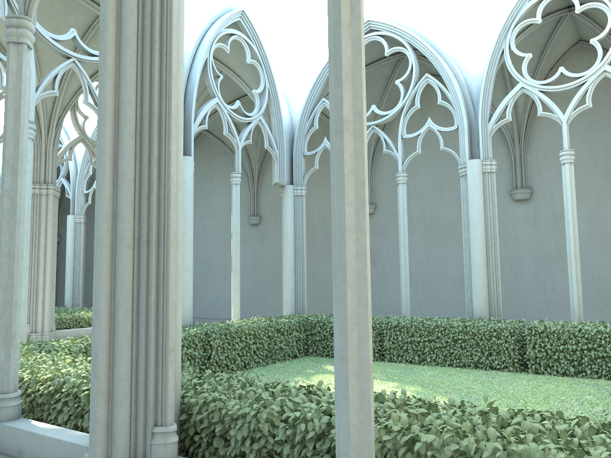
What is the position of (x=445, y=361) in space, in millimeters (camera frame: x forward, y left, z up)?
(9860, -2607, -2463)

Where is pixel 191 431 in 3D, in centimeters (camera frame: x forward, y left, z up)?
(364, 79, -139)

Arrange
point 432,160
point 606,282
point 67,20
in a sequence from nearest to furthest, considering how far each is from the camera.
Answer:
point 67,20, point 606,282, point 432,160

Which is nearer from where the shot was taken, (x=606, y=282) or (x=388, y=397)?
(x=388, y=397)

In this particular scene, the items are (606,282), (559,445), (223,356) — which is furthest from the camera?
(606,282)

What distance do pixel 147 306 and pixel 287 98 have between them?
39.3 ft

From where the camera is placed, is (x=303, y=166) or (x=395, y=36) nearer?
(x=395, y=36)

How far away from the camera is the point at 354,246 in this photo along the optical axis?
2637mm

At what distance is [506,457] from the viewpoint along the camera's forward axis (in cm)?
253

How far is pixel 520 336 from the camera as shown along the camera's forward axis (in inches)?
358

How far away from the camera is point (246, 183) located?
19.7 meters

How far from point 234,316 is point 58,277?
18261 mm

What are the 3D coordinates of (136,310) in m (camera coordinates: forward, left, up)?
(3.38, 1.08, -0.52)

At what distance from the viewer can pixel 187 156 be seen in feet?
32.7

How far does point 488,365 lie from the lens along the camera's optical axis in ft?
30.6

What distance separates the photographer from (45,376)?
4.88 metres

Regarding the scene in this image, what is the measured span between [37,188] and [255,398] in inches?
422

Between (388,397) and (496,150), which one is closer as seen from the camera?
(388,397)

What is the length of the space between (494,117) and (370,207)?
6375 millimetres

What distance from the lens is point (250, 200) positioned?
19.3 metres

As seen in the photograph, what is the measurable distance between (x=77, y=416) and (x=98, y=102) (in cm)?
282

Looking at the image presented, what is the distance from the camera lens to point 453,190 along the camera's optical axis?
1532 cm

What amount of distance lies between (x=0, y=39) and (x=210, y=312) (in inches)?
459
